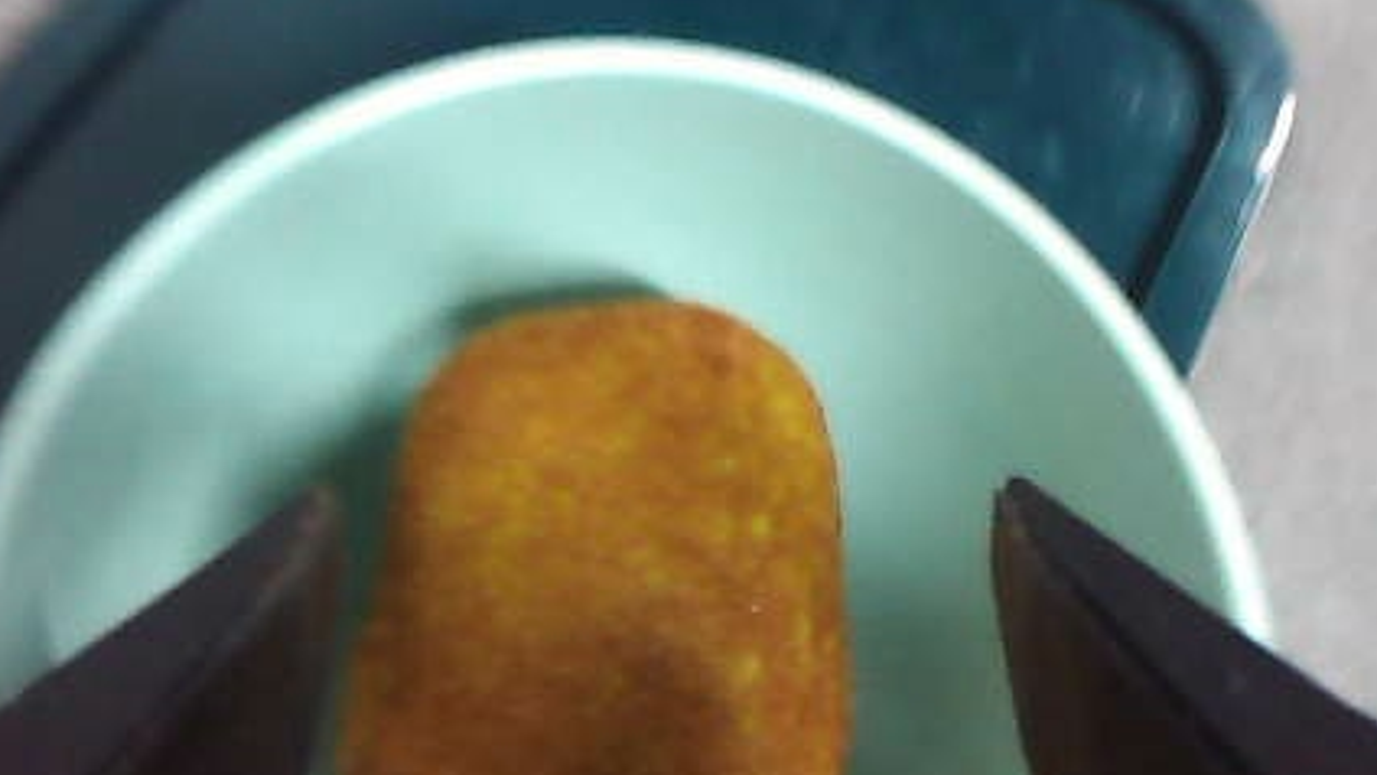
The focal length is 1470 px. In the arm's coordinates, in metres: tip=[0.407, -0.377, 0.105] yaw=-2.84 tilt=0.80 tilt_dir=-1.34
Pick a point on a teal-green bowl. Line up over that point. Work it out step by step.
Teal-green bowl: at (255, 340)
Where the gripper would land: (663, 586)
Gap right in the picture ≈ -0.045 m
Gap up in the picture ≈ 0.029 m
Picture right, in the arm's axes = (cos(yaw), sin(yaw)) = (cos(-2.84), sin(-2.84)) = (-0.955, -0.297)
Picture up, in the arm's axes = (-sin(yaw), cos(yaw)) = (0.297, -0.955)
Move = gap right × picture right + gap up × picture up = -0.045 × (-0.955, -0.297) + 0.029 × (0.297, -0.955) = (0.052, -0.014) m
Target = tip + move = (0.407, -0.377) + (0.052, -0.014) = (0.459, -0.391) m
Length of the move = √(0.052² + (-0.014)²) = 0.054 m
Lined up already (within 0.02 m)? 0.054 ≥ 0.02, so no
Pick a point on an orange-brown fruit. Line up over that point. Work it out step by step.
Orange-brown fruit: at (603, 617)
Where the gripper would land: (663, 586)
Gap right in the picture ≈ -0.005 m
Gap up in the picture ≈ -0.004 m
Picture right, in the arm's axes = (cos(yaw), sin(yaw)) = (cos(-2.84), sin(-2.84)) = (-0.955, -0.297)
Picture up, in the arm's axes = (-sin(yaw), cos(yaw)) = (0.297, -0.955)
Move = gap right × picture right + gap up × picture up = -0.005 × (-0.955, -0.297) + (-0.004) × (0.297, -0.955) = (0.004, 0.005) m
Target = tip + move = (0.407, -0.377) + (0.004, 0.005) = (0.411, -0.372) m
Length of the move = √(0.004² + 0.005²) = 0.006 m
Lined up already (within 0.02 m)? 0.006 < 0.02, so yes
